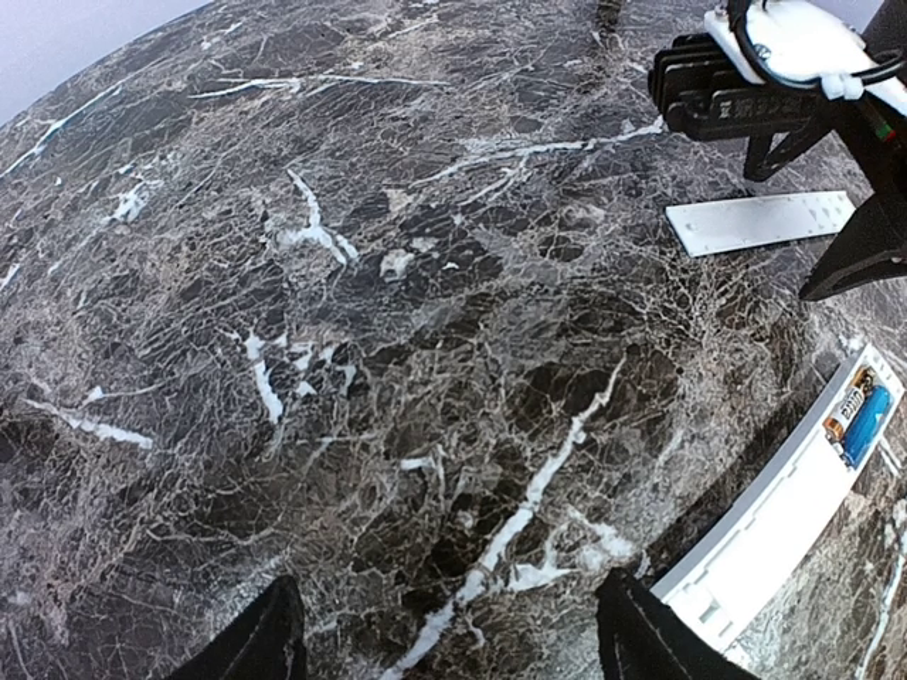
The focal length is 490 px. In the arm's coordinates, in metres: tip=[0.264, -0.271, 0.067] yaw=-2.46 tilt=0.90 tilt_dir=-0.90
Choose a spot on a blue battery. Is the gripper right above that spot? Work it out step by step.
Blue battery: at (855, 446)
Going straight down, the gripper lands at: (450, 592)
Error right in the picture ≈ 0.154 m
Error up in the picture ≈ 0.031 m
Picture right, in the arm's axes = (cos(yaw), sin(yaw)) = (cos(-2.46), sin(-2.46)) = (-0.777, -0.630)
Picture up, in the arm's axes = (-sin(yaw), cos(yaw)) = (0.630, -0.777)
Move = error right × picture right + error up × picture up = 0.154 × (-0.777, -0.630) + 0.031 × (0.630, -0.777) = (-0.100, -0.121) m
Target = tip + move = (0.264, -0.271) + (-0.100, -0.121) = (0.164, -0.392) m
Length of the move = √((-0.100)² + (-0.121)²) = 0.157 m
Lined up (within 0.02 m)? 0.157 ≥ 0.02, so no
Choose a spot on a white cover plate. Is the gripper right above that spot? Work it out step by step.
White cover plate: at (713, 227)
Going straight down, the gripper lands at: (450, 592)
Error right in the picture ≈ 0.129 m
Error up in the picture ≈ 0.149 m
Picture right, in the arm's axes = (cos(yaw), sin(yaw)) = (cos(-2.46), sin(-2.46)) = (-0.777, -0.630)
Picture up, in the arm's axes = (-sin(yaw), cos(yaw)) = (0.630, -0.777)
Move = error right × picture right + error up × picture up = 0.129 × (-0.777, -0.630) + 0.149 × (0.630, -0.777) = (-0.006, -0.197) m
Target = tip + move = (0.264, -0.271) + (-0.006, -0.197) = (0.258, -0.468) m
Length of the move = √((-0.006)² + (-0.197)²) = 0.197 m
Lined up (within 0.02 m)? 0.197 ≥ 0.02, so no
